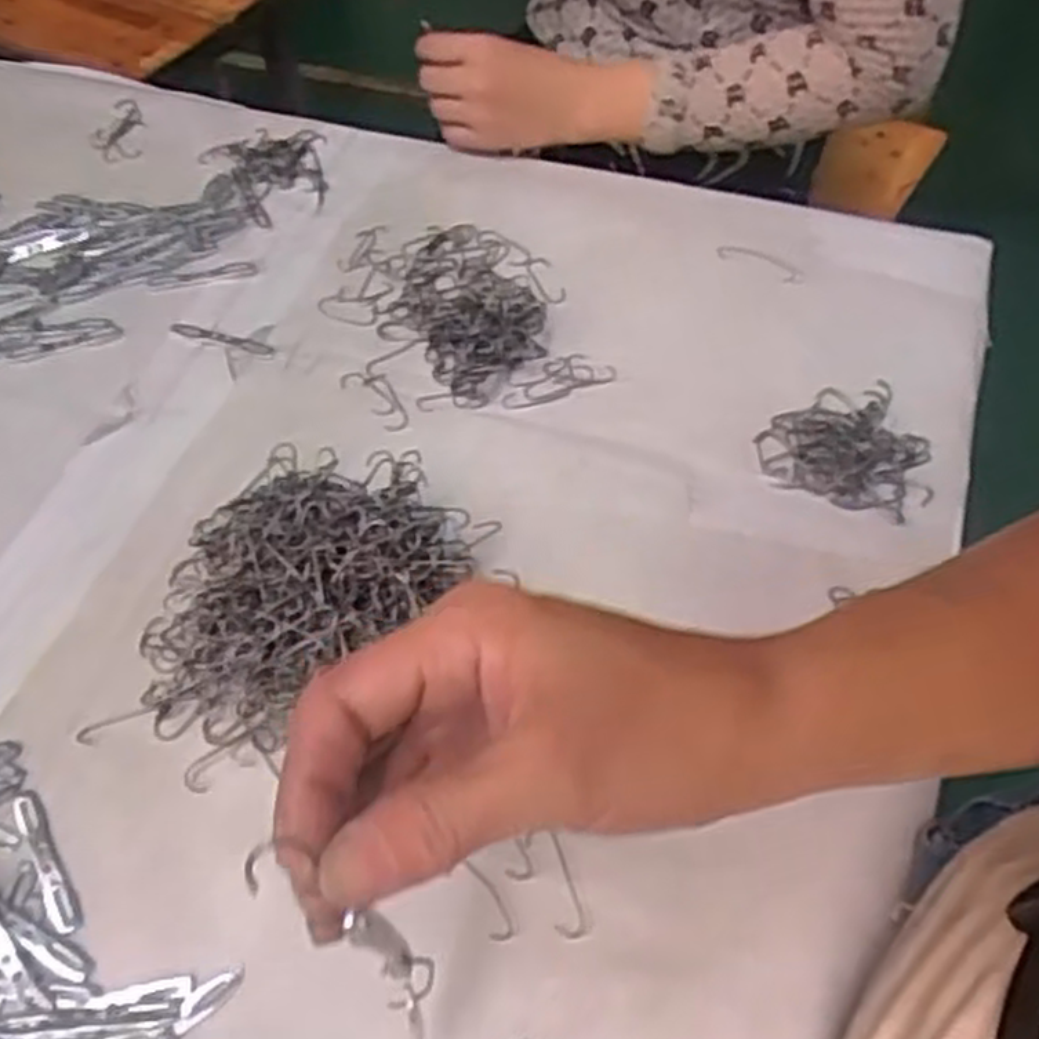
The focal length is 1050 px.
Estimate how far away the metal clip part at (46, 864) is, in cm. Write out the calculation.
Edges: (22, 793), (70, 935)
Physical size ~ 6.4 cm
Size in pixels = sqrt((70 - 22)**2 + (935 - 793)**2) = 150 px
Distance = focal length * physical size / size in pixels = 1050 * 6.4 / 150 = 44.8 cm
